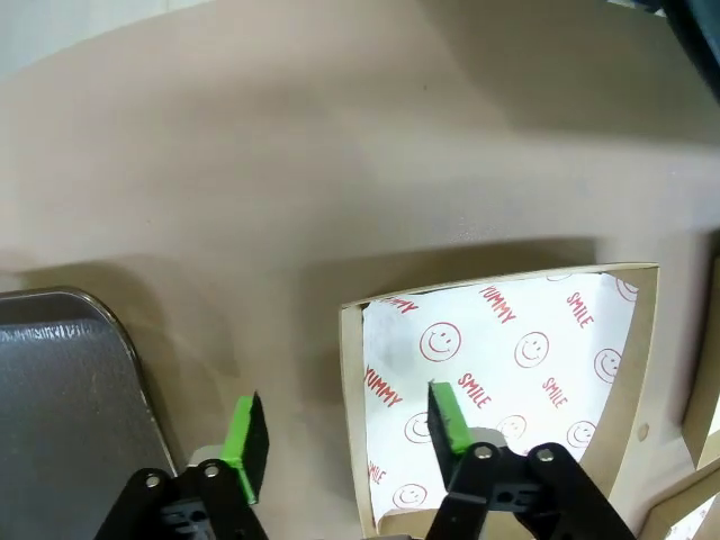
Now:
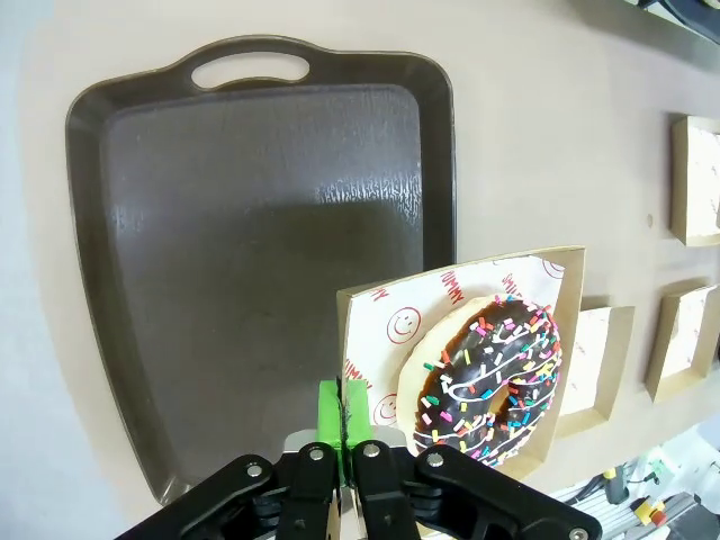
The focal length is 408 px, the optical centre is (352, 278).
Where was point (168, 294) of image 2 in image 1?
out of view
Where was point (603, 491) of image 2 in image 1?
out of view
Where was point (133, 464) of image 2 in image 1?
out of view
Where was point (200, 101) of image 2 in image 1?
out of view
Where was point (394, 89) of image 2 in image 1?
[90, 323]
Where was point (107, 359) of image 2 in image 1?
out of view
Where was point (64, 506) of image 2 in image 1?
out of view
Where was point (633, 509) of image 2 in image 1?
out of view
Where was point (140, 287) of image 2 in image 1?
out of view
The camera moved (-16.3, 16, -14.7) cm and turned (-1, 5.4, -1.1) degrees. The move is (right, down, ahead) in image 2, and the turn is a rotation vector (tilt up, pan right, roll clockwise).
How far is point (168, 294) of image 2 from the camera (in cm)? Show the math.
In image 1: out of view, so can't triangulate
Depth by eye: about 30.4 cm
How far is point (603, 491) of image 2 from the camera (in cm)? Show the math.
In image 1: out of view, so can't triangulate
Depth by eye: about 69.3 cm
